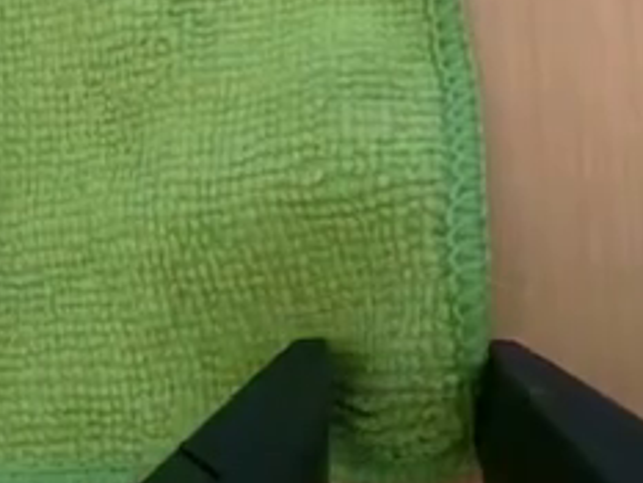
Operator: Under 10 inches from the camera, the spot at pixel [56, 224]? Return a boolean.
Robot: True
Operator: How far is the spot at pixel [56, 224] from the spot at pixel [500, 224]? [inches] Round it. Write numbers in words.
Robot: Two inches
Operator: Depth-wise, the spot at pixel [500, 224] or the spot at pixel [525, 407]: which comes first?
Robot: The spot at pixel [525, 407]
